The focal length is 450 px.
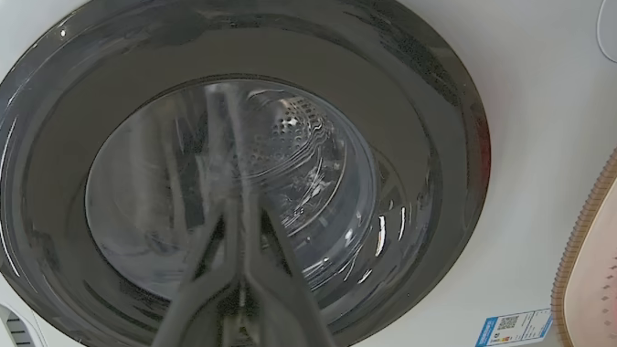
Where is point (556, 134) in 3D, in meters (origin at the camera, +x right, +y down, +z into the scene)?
(0.240, -0.039, 0.473)

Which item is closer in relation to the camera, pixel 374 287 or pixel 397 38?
pixel 397 38

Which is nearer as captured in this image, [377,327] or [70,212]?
[70,212]

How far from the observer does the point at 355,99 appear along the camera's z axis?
14.21 inches

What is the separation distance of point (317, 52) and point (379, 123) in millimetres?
85

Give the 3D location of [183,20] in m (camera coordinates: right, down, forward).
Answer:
(-0.089, -0.109, 0.304)

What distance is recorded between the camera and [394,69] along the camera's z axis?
35.1 cm

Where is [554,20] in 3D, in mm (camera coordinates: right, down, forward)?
(211, -132, 406)

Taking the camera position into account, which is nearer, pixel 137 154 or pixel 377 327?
pixel 137 154

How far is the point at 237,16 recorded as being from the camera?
30.9 cm

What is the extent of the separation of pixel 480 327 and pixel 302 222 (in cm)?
29.6

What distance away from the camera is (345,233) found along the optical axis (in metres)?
0.512

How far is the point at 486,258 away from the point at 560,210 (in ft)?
0.310

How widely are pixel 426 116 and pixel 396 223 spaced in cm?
13.6

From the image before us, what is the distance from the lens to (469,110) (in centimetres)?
38.5

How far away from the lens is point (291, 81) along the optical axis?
0.342 meters

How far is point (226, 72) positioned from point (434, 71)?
0.529 ft

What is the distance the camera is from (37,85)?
0.304m

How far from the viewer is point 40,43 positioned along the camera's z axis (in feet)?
0.954

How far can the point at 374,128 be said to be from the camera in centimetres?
38.3

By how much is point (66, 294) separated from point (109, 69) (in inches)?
10.39
